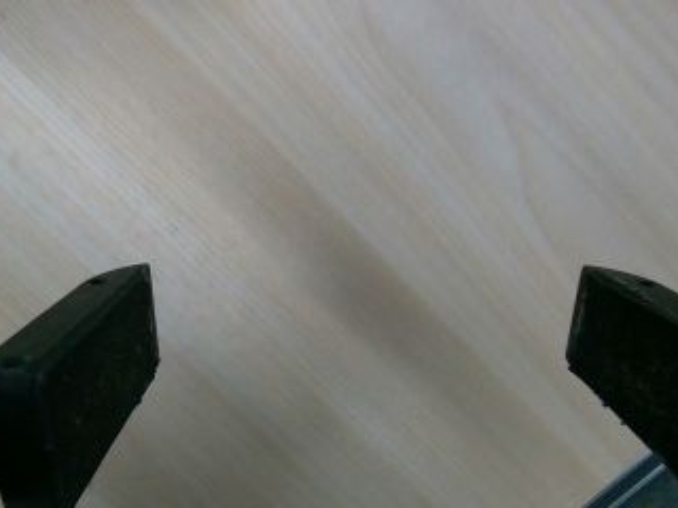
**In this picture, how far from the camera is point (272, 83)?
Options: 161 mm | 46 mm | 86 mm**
161 mm

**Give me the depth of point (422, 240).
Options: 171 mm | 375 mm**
171 mm

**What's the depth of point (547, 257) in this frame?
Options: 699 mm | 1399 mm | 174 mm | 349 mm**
174 mm

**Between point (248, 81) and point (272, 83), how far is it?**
8 mm.

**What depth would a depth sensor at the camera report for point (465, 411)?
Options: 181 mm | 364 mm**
181 mm

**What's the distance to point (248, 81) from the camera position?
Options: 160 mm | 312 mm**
160 mm

